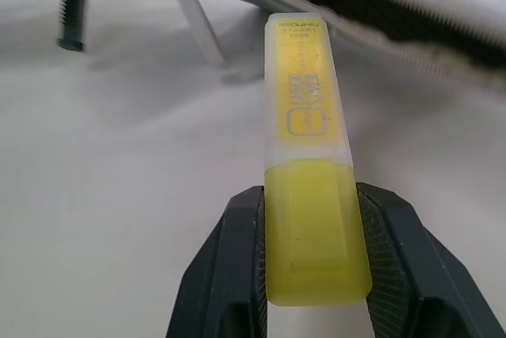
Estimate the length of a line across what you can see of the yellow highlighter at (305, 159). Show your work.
Real size ≈ 2.3 cm
Opposite edges: (266, 160), (351, 158)
Apparent size = √((351 - 266)² + (160 - 158)²) = 85 px
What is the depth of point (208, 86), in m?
0.200
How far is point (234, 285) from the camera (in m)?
0.062
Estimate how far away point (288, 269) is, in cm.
7.7
